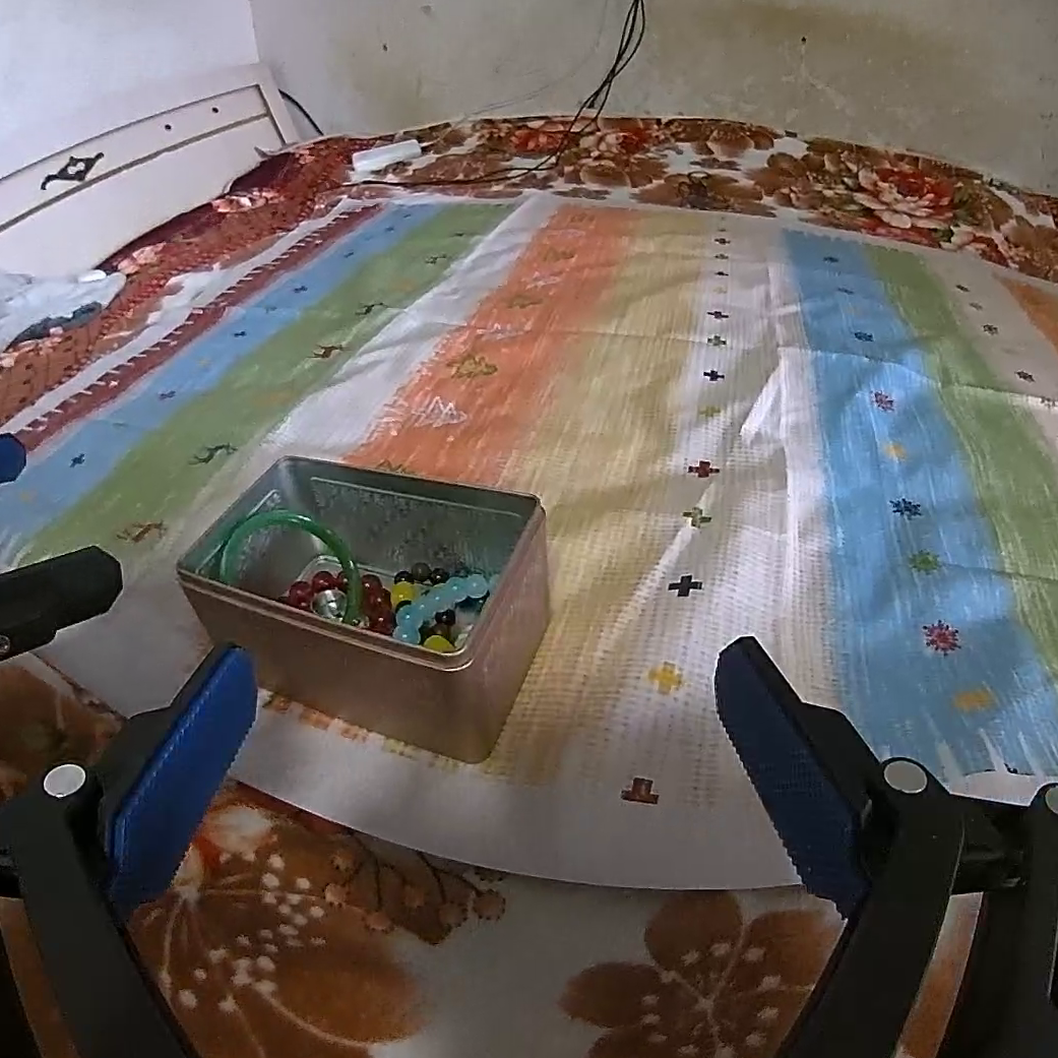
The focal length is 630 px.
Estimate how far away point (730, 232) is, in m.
0.736
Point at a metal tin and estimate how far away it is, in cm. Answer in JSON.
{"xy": [449, 703], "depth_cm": 21.2}
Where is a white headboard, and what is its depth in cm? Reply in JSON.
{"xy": [77, 203], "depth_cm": 86.9}
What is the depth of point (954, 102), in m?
0.749
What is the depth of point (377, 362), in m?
0.515
